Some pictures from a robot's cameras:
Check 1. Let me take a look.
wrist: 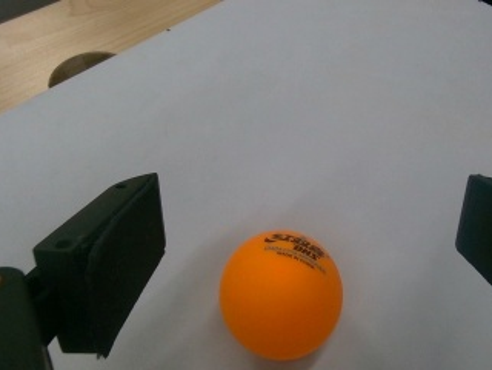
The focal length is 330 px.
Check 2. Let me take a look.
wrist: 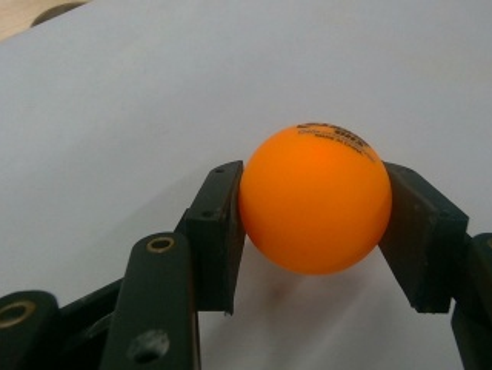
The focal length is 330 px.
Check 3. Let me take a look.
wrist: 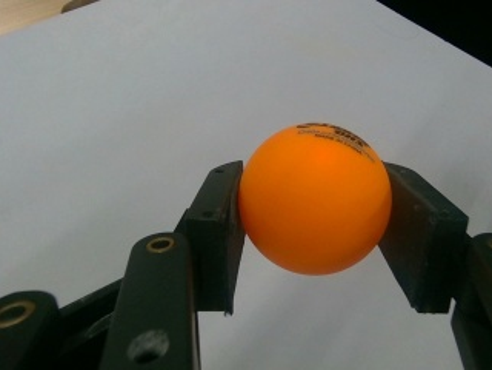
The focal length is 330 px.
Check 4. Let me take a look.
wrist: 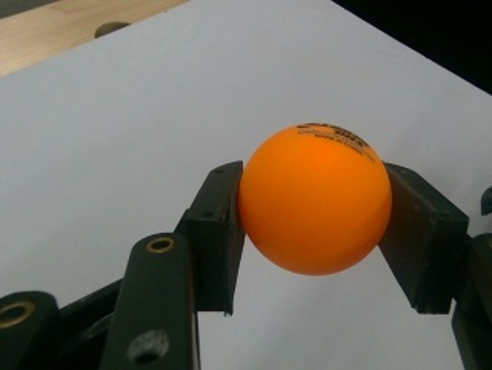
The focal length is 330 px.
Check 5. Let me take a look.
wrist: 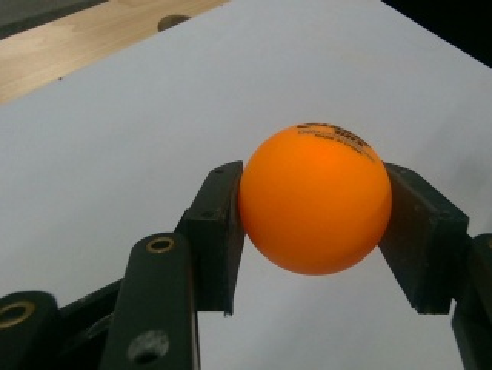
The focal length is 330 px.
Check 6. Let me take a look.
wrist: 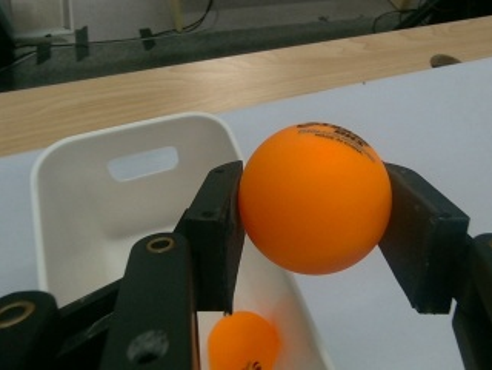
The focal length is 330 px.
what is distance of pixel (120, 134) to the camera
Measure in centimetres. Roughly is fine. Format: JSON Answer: {"value_cm": 19}
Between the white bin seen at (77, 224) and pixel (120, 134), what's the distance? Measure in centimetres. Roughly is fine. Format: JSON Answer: {"value_cm": 6}
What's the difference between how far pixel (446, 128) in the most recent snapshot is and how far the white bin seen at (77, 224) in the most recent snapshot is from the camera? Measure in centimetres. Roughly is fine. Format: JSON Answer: {"value_cm": 12}
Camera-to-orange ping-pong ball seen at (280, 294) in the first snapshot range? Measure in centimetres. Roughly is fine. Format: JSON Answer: {"value_cm": 10}
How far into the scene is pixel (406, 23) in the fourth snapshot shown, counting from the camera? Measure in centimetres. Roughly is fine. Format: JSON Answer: {"value_cm": 59}
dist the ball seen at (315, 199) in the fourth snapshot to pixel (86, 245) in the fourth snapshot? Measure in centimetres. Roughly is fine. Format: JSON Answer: {"value_cm": 19}
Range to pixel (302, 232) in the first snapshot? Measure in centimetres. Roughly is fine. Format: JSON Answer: {"value_cm": 14}
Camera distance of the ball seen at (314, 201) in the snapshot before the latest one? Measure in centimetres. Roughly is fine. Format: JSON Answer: {"value_cm": 8}
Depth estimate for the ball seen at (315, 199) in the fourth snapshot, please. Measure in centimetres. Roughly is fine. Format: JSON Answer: {"value_cm": 8}
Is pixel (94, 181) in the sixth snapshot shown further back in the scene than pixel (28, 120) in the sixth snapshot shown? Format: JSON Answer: {"value": false}
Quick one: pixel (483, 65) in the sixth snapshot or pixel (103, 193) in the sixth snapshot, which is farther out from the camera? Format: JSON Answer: {"value": "pixel (483, 65) in the sixth snapshot"}
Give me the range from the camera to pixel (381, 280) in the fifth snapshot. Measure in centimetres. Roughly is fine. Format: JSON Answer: {"value_cm": 25}
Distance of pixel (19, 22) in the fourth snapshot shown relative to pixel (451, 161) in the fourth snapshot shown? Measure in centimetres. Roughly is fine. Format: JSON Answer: {"value_cm": 46}
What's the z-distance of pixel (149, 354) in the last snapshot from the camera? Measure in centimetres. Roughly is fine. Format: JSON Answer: {"value_cm": 5}
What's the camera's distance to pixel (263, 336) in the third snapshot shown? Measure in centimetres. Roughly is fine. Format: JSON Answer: {"value_cm": 17}
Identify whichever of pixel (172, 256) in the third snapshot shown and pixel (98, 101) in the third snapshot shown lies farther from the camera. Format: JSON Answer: {"value": "pixel (98, 101) in the third snapshot shown"}
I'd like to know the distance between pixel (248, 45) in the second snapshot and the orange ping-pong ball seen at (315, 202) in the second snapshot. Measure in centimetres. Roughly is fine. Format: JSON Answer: {"value_cm": 13}
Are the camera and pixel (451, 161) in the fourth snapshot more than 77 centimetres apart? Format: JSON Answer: {"value": false}
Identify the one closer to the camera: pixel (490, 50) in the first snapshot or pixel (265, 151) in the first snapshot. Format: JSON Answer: {"value": "pixel (265, 151) in the first snapshot"}
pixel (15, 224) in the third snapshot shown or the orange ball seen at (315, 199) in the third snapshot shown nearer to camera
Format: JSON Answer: {"value": "orange ball seen at (315, 199) in the third snapshot shown"}
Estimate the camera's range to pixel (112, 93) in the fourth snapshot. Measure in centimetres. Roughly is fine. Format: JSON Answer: {"value_cm": 30}
